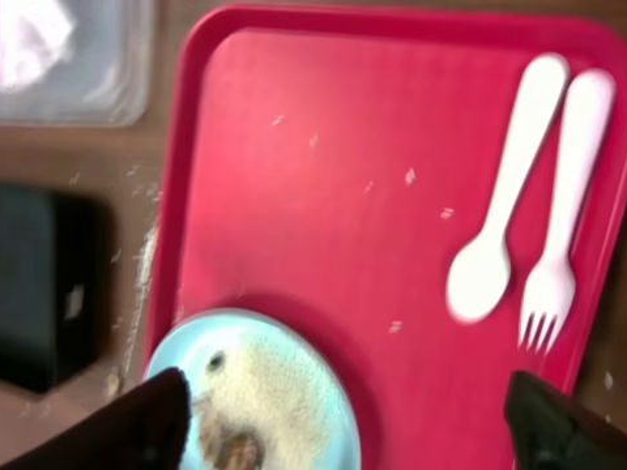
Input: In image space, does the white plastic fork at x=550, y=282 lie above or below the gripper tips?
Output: above
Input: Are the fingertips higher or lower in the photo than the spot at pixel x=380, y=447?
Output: higher
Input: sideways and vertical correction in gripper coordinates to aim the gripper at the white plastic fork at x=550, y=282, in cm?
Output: right: 11.6 centimetres, down: 5.5 centimetres
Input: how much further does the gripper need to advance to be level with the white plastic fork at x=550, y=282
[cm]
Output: about 13.7 centimetres
